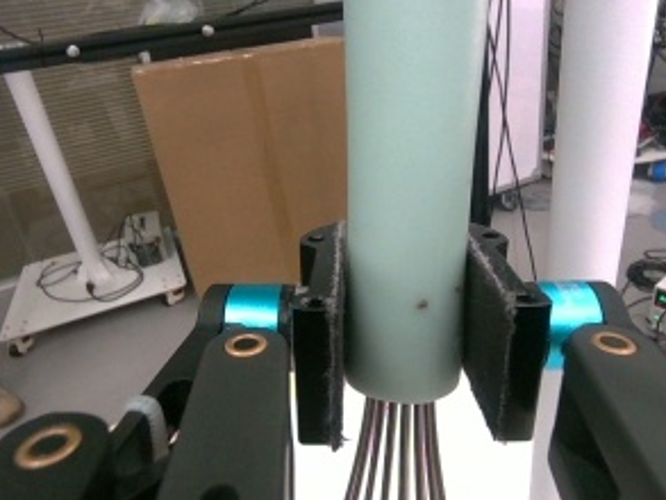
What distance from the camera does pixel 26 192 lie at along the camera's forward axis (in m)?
2.196

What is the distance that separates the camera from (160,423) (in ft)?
0.225

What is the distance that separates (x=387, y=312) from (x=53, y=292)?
224.9cm

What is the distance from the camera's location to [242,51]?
63.99 inches

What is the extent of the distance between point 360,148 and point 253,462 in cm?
5.7

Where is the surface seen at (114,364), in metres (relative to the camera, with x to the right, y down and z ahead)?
(-0.729, 0.384, 1.672)

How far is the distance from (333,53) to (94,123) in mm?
1118

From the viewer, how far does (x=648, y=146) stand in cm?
235.0

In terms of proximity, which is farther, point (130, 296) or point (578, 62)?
point (130, 296)

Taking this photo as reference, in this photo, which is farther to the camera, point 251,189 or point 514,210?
point 514,210

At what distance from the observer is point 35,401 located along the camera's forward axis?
1561 millimetres

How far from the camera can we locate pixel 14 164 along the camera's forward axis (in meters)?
2.136

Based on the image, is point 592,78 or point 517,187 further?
point 517,187

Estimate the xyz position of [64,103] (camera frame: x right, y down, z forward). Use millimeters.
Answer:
(-1107, -606, 2058)

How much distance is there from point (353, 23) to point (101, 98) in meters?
2.329

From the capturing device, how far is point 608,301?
8.2 cm

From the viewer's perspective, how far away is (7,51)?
854mm

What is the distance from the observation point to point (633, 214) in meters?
2.099

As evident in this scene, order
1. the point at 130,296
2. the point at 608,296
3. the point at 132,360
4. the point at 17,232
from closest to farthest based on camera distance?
1. the point at 608,296
2. the point at 132,360
3. the point at 130,296
4. the point at 17,232

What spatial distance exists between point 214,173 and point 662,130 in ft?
7.120

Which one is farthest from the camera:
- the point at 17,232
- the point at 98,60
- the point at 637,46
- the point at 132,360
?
the point at 17,232

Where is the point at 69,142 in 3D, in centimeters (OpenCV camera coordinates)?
(-112.1, -46.0, 212.2)

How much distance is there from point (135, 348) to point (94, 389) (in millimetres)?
199
